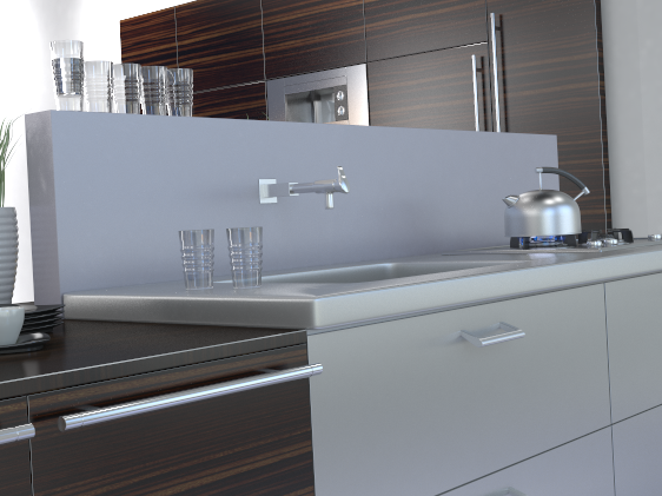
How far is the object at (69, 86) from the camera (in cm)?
232.1
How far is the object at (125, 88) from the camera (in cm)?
244.2
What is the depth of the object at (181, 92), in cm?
256.3
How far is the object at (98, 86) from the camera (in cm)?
238.2
